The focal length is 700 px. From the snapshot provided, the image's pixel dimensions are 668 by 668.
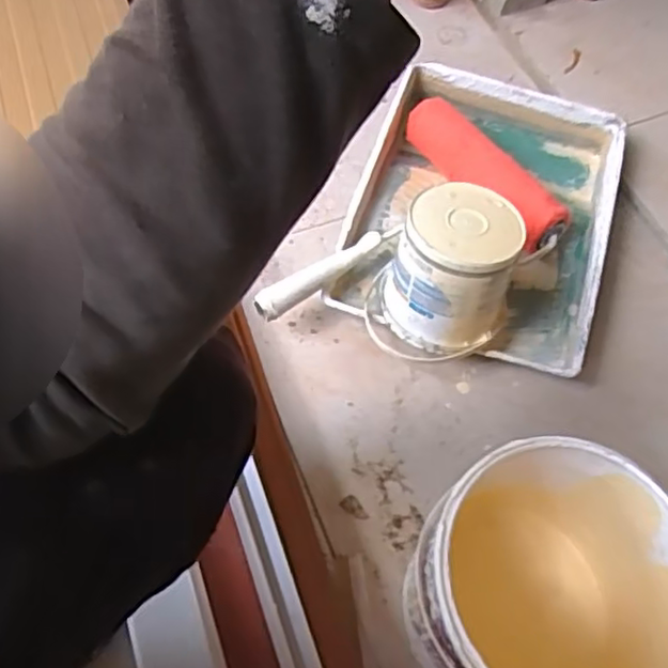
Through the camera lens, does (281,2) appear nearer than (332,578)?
Yes

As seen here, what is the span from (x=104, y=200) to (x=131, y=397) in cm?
7.9

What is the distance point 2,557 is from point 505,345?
0.50 meters

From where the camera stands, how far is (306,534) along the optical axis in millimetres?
639

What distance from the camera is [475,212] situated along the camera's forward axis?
0.62 m

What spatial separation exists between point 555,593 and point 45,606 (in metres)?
0.44

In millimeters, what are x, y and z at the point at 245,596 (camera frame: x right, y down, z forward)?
(-66, 197, 547)

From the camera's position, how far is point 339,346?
28.55 inches

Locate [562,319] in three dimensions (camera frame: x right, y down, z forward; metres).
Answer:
(0.240, -0.017, 0.726)

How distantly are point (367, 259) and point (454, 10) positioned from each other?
492 mm

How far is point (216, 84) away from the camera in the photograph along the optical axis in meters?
0.20

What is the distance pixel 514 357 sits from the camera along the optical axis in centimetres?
69.0

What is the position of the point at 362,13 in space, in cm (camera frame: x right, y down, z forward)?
(0.8, -9.3, 19.5)

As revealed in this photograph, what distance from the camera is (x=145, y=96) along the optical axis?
0.21 metres

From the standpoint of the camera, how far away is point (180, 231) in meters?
0.23

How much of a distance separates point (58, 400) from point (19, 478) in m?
0.09

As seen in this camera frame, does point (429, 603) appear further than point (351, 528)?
No

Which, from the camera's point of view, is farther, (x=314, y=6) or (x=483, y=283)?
(x=483, y=283)

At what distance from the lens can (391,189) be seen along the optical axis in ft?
2.57

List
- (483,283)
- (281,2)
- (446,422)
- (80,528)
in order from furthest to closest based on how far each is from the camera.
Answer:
(446,422) > (483,283) > (80,528) > (281,2)

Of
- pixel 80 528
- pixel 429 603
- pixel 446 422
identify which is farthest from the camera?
pixel 446 422

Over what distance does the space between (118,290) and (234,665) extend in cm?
38.8

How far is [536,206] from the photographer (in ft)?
2.35
